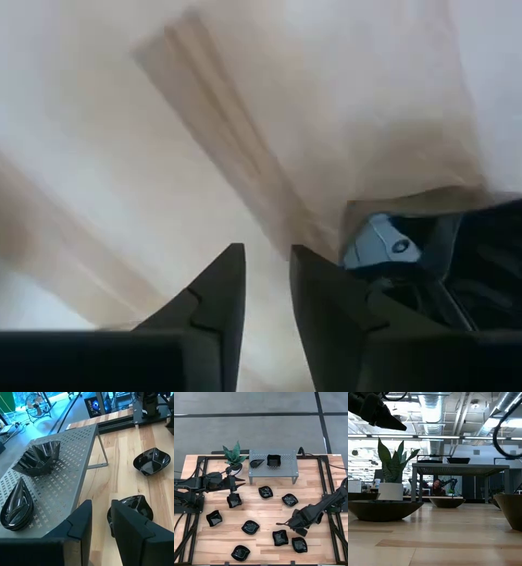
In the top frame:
Work out how far left or right the plate located at <505, 272> is from the claw. I need it in cm. Round it.
=> right: 7 cm
Along the viewing direction, how far away is the plate located at <505, 272> in cm? Round it.
=> 11 cm
